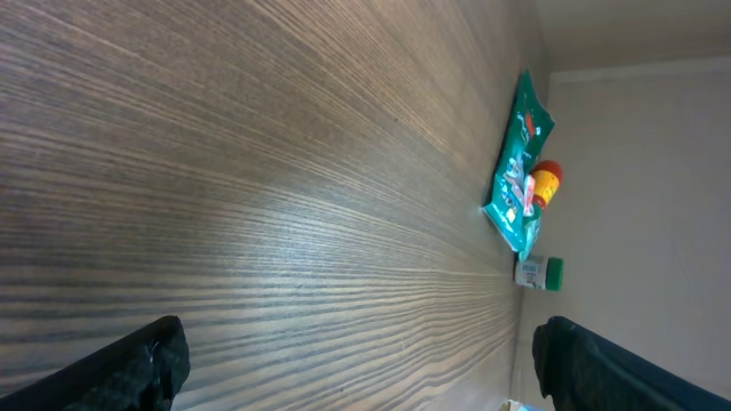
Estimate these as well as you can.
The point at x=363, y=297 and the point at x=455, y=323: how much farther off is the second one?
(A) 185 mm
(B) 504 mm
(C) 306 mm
A

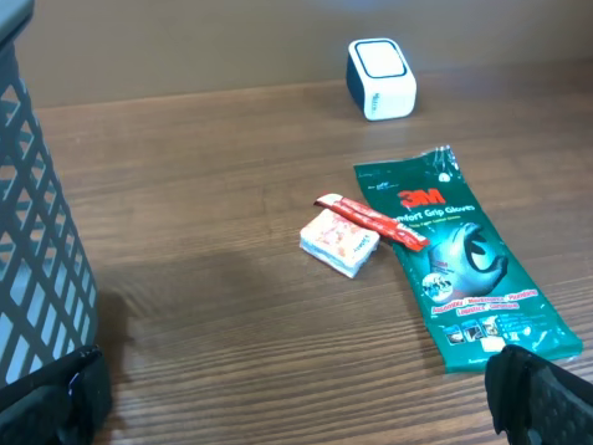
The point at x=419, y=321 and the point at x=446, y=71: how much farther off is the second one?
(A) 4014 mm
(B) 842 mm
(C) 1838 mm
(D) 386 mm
D

